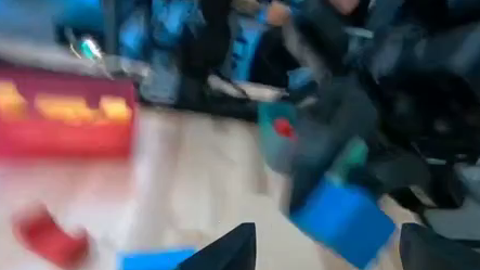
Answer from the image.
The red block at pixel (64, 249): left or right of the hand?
Left.
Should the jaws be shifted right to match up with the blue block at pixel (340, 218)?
Yes.
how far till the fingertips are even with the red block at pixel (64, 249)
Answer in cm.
18.4 centimetres.
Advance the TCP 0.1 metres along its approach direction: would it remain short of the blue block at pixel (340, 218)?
No.
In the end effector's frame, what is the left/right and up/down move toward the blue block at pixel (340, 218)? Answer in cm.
Right by 1.3 centimetres; down by 2.1 centimetres.
